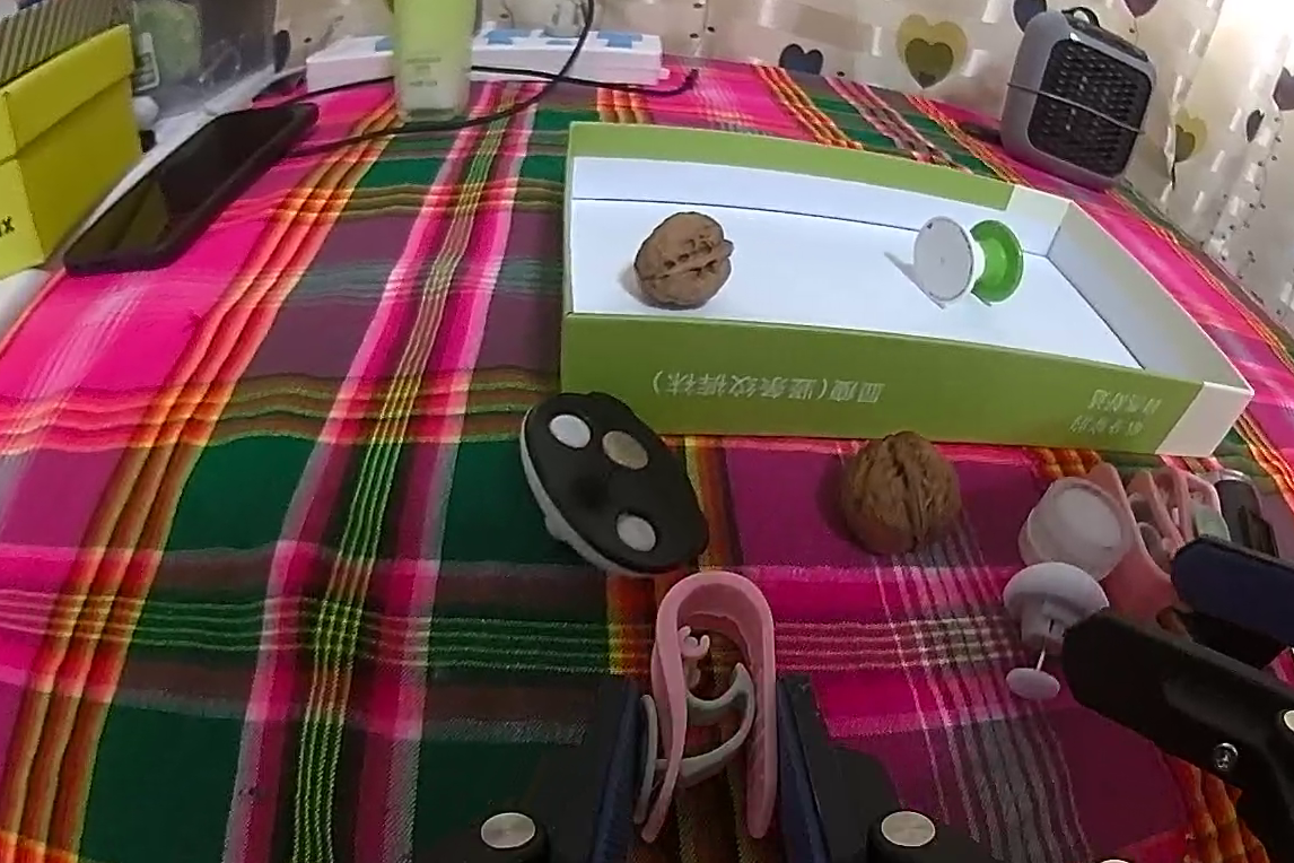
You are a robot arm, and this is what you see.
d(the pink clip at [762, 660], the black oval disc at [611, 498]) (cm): 4.5
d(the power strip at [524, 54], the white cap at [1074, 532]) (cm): 43.3
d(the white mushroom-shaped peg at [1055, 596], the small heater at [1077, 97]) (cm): 46.6
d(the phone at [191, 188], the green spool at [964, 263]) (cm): 33.5
